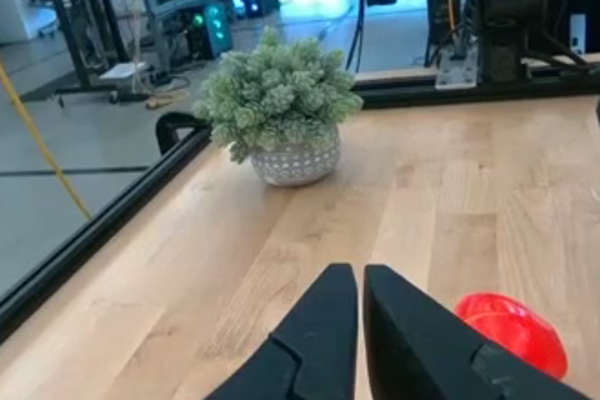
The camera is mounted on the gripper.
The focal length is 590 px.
If a plan requires the red toy fruit located at (495, 315) to be left of the gripper in the camera view, is that requirement met? No
If the fuzzy pale-green potted plant located at (277, 102) and the red toy fruit located at (495, 315) were swept leftward together in the camera's view, which of the red toy fruit located at (495, 315) or the fuzzy pale-green potted plant located at (277, 102) would be at the back, liable to be bumped from behind? The red toy fruit
If a cord tied at the lens exactly reached the fuzzy pale-green potted plant located at (277, 102), would it be too short for the red toy fruit located at (495, 315)? No
Working up from the photo's lower edge, would the fuzzy pale-green potted plant located at (277, 102) be met sooner than the red toy fruit located at (495, 315)? No
Would the red toy fruit located at (495, 315) need a longer hook than the fuzzy pale-green potted plant located at (277, 102) to pull it in to the camera? No
